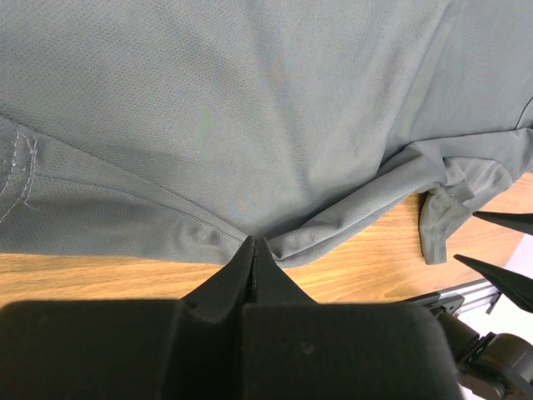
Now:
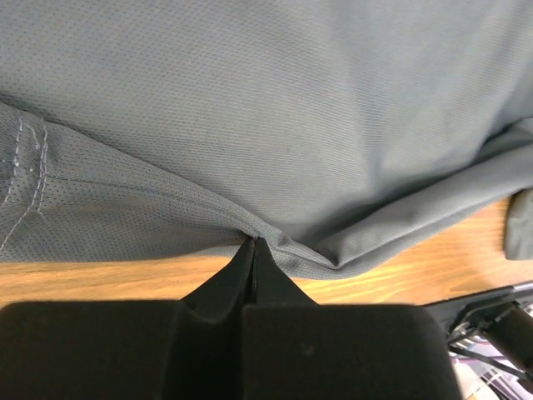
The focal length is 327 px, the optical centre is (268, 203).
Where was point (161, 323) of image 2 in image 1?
on the gripper
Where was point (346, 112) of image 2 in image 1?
[274, 132]
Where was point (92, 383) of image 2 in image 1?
on the gripper
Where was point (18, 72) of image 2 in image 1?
[17, 94]
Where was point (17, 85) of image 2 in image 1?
[14, 104]
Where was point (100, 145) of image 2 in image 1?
[78, 154]
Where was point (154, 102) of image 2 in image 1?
[123, 121]
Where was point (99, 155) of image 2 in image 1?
[77, 162]
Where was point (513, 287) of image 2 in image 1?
[439, 293]
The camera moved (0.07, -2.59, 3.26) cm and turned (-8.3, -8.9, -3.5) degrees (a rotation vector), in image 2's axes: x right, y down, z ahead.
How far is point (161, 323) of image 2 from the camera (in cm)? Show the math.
Match in image 1: it moves with the camera, so can't triangulate
Depth by eye ≈ 3.4 cm
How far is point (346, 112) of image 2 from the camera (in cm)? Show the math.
Match in image 1: (274, 132)
Lens distortion: small
Without the rotation = (274, 132) rotated by (8.3, 8.9, 3.5) degrees = (333, 81)
Shift in y = 81 − 112 = -31 px
Pixels from centre = 81 − 203 = -122 px
Depth = (focal length × move down − pixels from centre × move ahead) ÷ shift = (327 × (-2.59) − (-122) × 3.26) ÷ (-31) = (-846.93 − (-397.72)) ÷ (-31) = -449.21 ÷ (-31) = 14.5 cm
